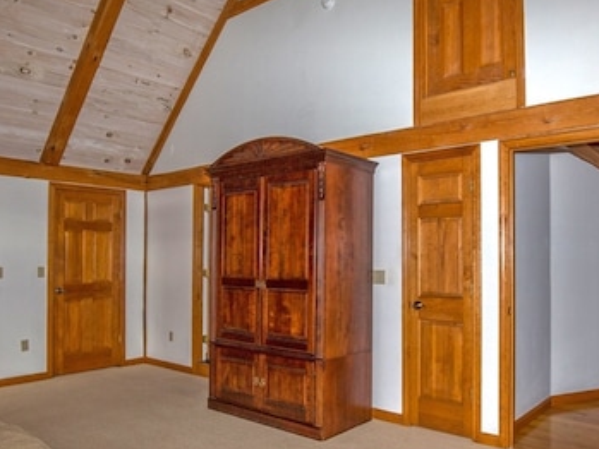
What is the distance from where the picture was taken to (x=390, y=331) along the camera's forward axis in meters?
4.19

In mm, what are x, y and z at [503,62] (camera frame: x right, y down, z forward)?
(1417, -1118, 3680)

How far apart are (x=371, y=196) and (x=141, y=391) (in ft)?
9.60

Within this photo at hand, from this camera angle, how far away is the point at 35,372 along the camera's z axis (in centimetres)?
579

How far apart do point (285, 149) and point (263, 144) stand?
25 centimetres

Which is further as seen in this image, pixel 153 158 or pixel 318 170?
pixel 153 158

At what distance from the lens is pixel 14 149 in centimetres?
574

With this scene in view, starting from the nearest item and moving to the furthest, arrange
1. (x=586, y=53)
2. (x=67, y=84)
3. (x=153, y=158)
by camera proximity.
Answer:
(x=586, y=53) < (x=67, y=84) < (x=153, y=158)

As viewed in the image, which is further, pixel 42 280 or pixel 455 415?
pixel 42 280

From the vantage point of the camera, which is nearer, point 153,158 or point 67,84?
point 67,84

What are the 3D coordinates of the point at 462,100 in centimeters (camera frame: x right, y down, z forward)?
(119, -90, 386)

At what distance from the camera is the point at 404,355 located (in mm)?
4082

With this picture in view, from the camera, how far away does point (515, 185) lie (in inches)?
154

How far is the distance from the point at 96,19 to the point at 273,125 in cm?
184

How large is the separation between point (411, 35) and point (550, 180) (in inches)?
71.3

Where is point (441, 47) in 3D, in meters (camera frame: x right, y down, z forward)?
(1.08, -1.34, 4.04)

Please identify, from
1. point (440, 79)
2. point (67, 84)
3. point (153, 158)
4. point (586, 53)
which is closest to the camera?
point (586, 53)

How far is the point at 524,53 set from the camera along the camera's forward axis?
3.57 metres

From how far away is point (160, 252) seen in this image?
21.4 ft

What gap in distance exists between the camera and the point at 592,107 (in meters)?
3.24

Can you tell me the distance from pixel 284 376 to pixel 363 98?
2.33m

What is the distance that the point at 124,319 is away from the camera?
21.4 feet

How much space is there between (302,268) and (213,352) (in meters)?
1.21
